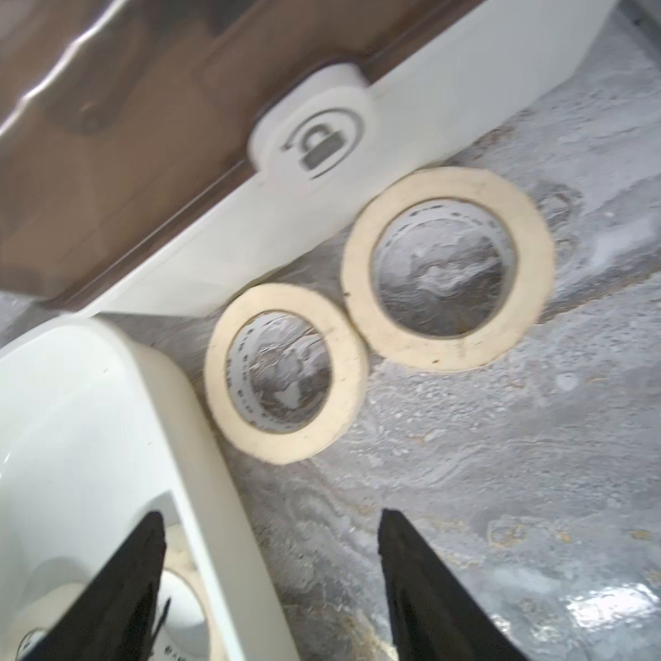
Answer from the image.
Centering the claw on the roll at x=459, y=184 means moving it 4.2 inches right and 2.3 inches up.
Depth-wise, along the approach, the roll at x=459, y=184 lies in front of the fingers by 6.7 inches.
